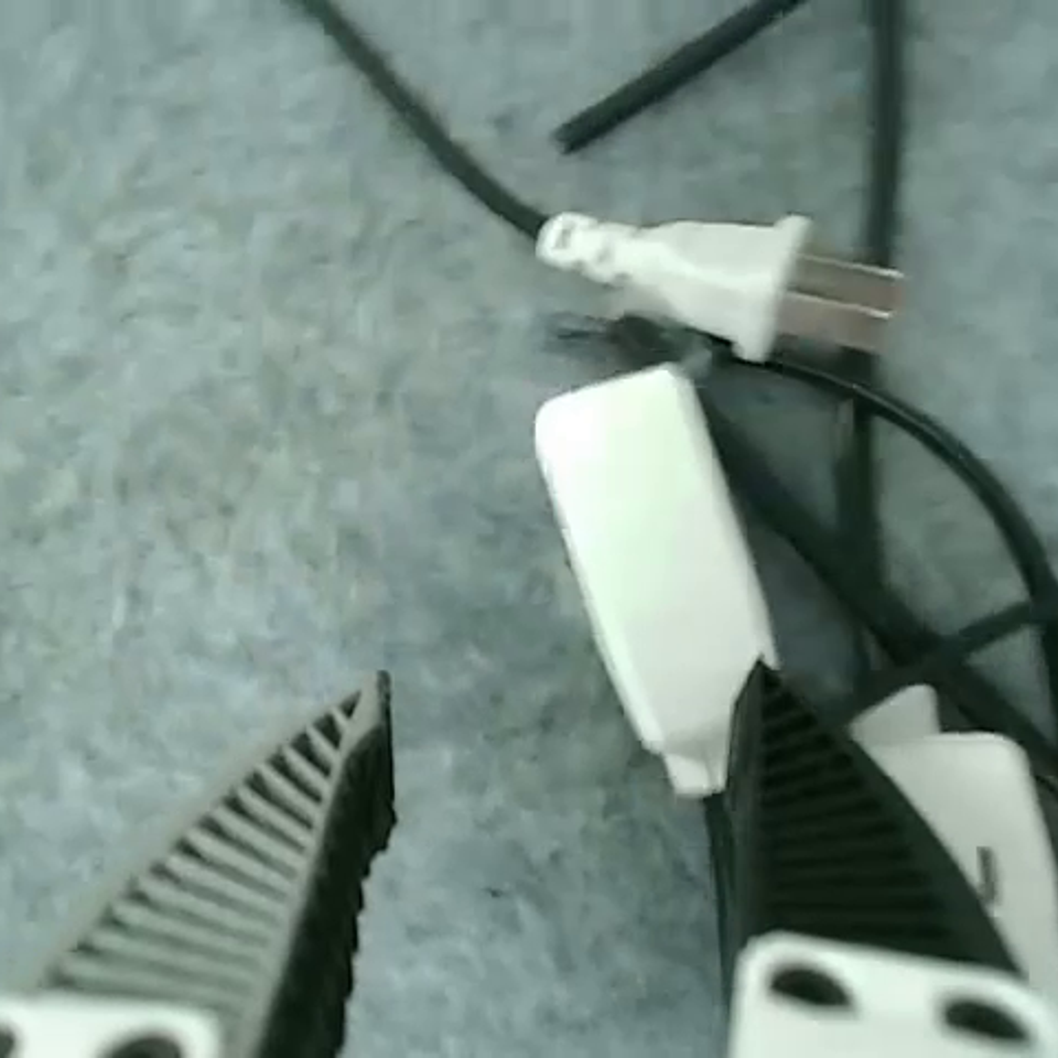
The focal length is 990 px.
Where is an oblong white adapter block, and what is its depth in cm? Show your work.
Location: (653, 563)
Endpoints: (587, 610), (753, 555)
Size in the image = sqrt((753 - 587)**2 + (610 - 555)**2) = 175 px
Actual size ~ 2.2 cm
Depth = focal length * actual size / size in the image = 990 * 2.2 / 175 = 12.4 cm
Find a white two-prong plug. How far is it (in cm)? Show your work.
Location: (708, 267)
Endpoints: (604, 286), (899, 292)
Size in the image = sqrt((899 - 604)**2 + (292 - 286)**2) = 295 px
Actual size ~ 4.3 cm
Depth = focal length * actual size / size in the image = 990 * 4.3 / 295 = 14.4 cm
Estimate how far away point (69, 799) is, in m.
0.156
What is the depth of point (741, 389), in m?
0.155
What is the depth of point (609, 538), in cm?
12.8
